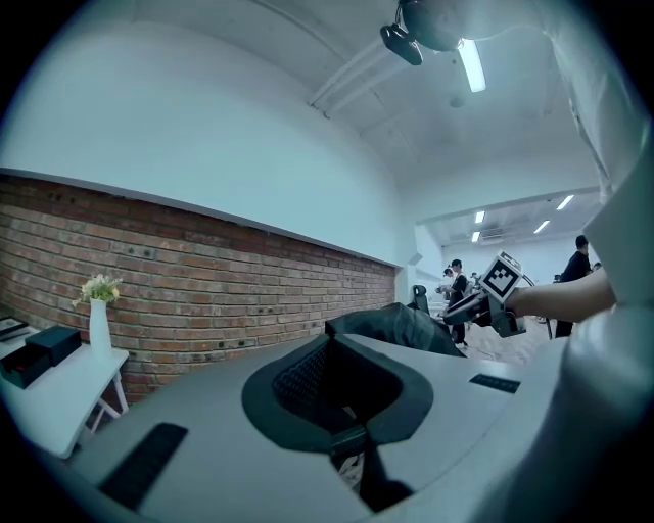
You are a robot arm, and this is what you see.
Query: how far apart point (274, 145) and point (220, 194)
1) 7.4 feet
2) 3.5 feet
3) 1.7 feet
Result: 3)
Query: How far away does point (220, 194) sit from the point where this was shot?
1) 2.0 feet
2) 3.0 feet
Result: 1)
Query: I want the one farther from the camera, point (246, 306) or point (434, 230).
1) point (434, 230)
2) point (246, 306)
Result: 1)
Query: Any idea how far point (246, 306) is from point (467, 219)?
1) 30.7 feet
2) 8.8 feet
3) 4.7 feet
4) 16.5 feet
Result: 4)
